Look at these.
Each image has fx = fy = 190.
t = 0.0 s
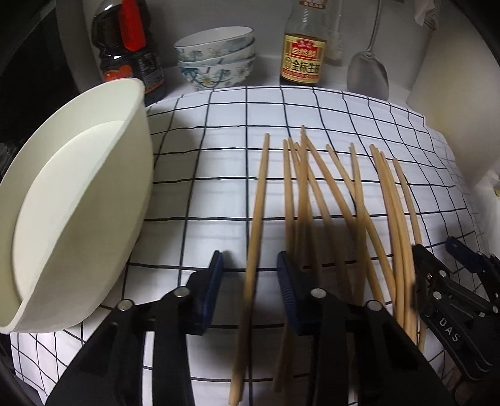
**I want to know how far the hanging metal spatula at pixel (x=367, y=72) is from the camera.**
~211 mm.

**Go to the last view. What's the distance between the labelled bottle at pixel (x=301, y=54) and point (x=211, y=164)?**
~211 mm.

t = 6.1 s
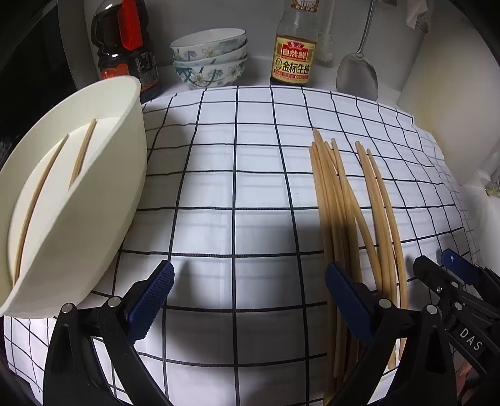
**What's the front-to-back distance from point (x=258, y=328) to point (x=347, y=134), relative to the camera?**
~112 mm.

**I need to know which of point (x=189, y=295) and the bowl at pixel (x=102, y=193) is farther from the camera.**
Point (x=189, y=295).

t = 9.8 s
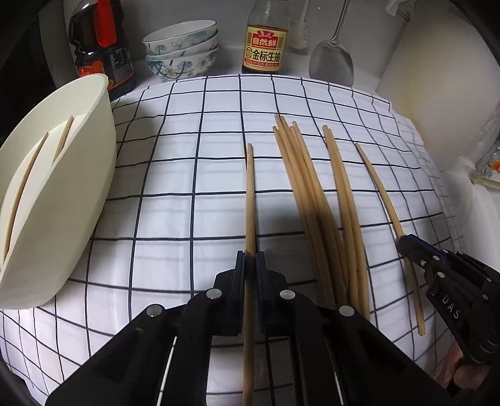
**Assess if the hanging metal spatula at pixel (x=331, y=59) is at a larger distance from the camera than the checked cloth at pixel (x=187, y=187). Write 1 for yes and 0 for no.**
1

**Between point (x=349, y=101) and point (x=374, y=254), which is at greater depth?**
Point (x=349, y=101).

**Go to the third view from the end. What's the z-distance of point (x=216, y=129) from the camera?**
~201 mm.

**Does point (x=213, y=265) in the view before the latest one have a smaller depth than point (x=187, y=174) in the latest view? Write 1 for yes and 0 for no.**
1

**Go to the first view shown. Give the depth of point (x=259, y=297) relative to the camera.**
~116 mm.

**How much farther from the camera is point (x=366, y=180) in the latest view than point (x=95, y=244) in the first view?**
111 mm.

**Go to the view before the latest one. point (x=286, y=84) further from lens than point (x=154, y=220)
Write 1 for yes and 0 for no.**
1

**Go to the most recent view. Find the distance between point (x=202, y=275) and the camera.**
~125 mm.

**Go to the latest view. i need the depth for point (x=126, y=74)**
~209 mm.

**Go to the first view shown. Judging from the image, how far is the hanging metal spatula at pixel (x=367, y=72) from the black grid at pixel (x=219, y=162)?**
~290 mm.

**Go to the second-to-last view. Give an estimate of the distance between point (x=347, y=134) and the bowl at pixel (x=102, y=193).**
~270 mm.

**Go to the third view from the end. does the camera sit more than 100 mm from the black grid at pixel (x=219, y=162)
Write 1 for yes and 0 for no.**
1

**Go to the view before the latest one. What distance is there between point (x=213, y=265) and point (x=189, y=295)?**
~27 mm.

